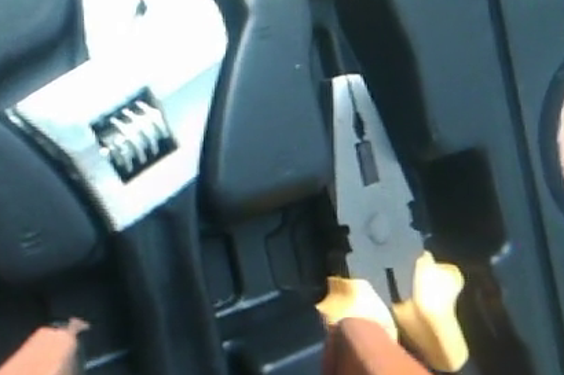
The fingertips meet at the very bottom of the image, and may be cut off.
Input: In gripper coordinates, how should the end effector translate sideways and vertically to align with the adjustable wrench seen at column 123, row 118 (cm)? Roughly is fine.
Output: 2 cm left / 4 cm up
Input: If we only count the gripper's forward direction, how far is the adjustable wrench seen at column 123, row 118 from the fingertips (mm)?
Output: roughly 31 mm
